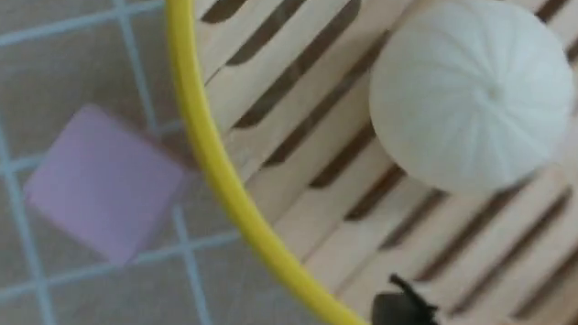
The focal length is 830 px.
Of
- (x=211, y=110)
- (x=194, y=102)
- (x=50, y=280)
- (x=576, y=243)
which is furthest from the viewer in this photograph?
(x=50, y=280)

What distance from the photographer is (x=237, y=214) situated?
206 mm

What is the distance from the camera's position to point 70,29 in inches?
10.37

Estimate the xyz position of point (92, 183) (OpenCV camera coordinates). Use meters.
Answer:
(-0.056, 0.006, 0.231)

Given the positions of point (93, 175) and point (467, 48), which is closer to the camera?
point (467, 48)

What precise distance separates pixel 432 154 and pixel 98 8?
11.9 centimetres

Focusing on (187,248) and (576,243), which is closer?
(576,243)

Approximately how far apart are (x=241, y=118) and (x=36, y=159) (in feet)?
0.263

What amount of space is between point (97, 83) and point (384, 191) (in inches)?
3.91

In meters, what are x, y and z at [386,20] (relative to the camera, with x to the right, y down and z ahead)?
(0.028, -0.041, 0.242)

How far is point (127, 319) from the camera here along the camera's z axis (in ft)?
0.883

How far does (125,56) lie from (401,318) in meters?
0.180

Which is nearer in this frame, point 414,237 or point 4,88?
point 414,237

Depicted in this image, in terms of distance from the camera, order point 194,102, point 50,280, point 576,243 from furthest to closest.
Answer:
1. point 50,280
2. point 576,243
3. point 194,102

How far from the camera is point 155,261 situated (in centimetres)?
26.9

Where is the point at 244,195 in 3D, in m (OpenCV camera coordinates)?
(-0.011, 0.008, 0.207)

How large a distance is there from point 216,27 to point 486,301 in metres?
0.109

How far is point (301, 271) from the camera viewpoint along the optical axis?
0.684 ft

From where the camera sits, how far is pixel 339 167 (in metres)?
0.239

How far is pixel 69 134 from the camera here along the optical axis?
23.1 cm

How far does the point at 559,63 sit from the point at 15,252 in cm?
17.4

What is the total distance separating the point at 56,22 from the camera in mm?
263

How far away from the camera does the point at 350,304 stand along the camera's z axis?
0.770 ft
